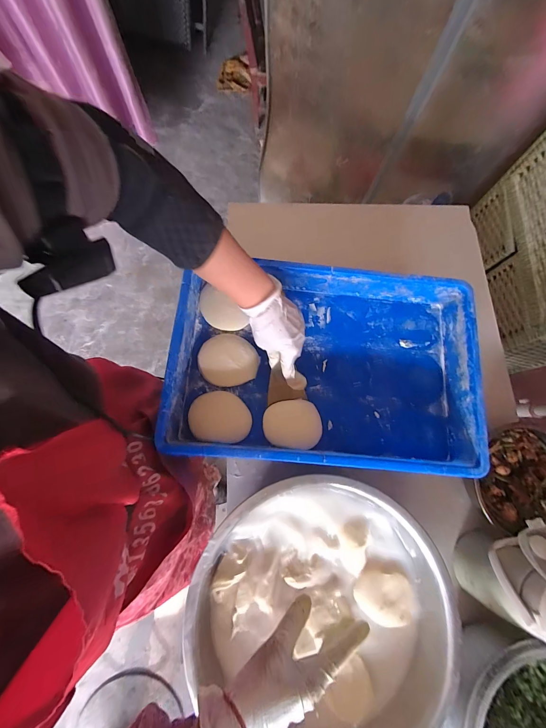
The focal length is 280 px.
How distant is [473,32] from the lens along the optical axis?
88.8 cm

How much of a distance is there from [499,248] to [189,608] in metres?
1.27

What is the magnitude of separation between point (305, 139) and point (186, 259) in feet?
3.53

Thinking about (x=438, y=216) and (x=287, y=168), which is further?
(x=287, y=168)

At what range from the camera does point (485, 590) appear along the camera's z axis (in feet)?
1.51

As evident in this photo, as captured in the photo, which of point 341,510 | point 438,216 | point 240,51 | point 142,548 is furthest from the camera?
point 240,51

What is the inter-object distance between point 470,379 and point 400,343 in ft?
0.39

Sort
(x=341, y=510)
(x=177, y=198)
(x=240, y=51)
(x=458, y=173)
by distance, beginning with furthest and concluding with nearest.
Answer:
(x=240, y=51) > (x=458, y=173) > (x=341, y=510) > (x=177, y=198)

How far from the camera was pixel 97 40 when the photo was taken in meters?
1.04

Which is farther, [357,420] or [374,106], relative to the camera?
[374,106]

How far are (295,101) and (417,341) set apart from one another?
0.95m

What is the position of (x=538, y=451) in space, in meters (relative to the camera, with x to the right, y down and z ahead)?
(0.500, 0.164, 0.536)

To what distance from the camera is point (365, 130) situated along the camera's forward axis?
1006 millimetres

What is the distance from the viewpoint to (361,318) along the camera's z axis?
0.52 meters

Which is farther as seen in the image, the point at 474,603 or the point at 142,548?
the point at 474,603

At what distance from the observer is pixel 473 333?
1.473 feet

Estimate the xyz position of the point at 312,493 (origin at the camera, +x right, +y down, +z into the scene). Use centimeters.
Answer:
(6.5, 21.4, 47.1)

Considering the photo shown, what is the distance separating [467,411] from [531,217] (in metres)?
0.83

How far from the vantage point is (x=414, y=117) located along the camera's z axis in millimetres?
946

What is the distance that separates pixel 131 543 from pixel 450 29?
129.1cm

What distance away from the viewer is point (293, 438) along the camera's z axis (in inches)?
17.39

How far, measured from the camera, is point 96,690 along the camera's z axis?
107.8 centimetres

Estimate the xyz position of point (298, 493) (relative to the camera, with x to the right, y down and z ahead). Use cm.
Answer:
(4.3, 21.4, 47.0)
